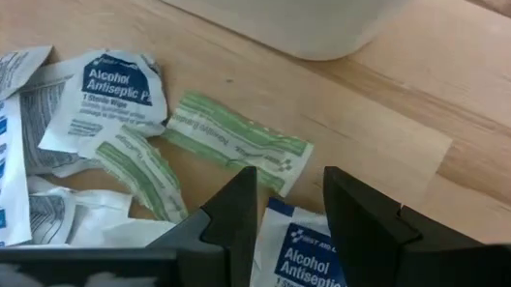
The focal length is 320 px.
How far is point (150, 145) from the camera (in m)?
0.120
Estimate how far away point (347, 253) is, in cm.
8.6
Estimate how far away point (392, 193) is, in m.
0.108
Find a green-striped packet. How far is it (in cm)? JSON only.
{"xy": [207, 129], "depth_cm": 11.7}
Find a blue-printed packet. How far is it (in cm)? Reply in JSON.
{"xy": [298, 277], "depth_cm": 10.9}
